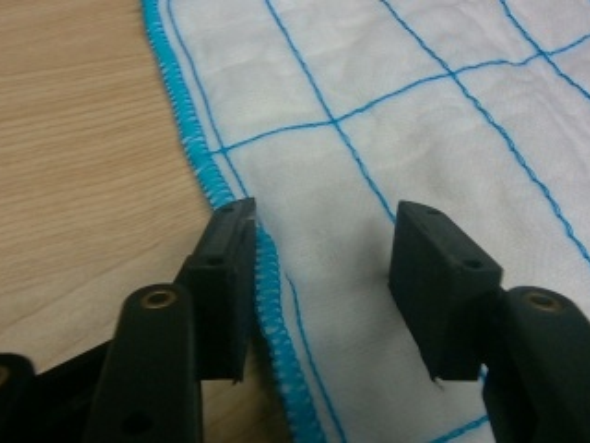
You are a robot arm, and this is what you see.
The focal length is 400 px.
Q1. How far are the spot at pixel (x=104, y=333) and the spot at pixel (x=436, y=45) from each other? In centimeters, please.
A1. 15.5 cm

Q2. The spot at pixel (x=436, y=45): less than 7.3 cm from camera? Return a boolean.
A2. false

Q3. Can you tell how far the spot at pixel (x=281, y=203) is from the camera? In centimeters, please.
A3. 12.0 cm

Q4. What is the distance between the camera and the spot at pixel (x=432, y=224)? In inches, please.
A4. 3.3 in

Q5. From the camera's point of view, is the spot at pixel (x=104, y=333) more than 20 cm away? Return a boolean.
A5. false

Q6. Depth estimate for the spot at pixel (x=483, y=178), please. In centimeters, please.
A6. 12.9 cm

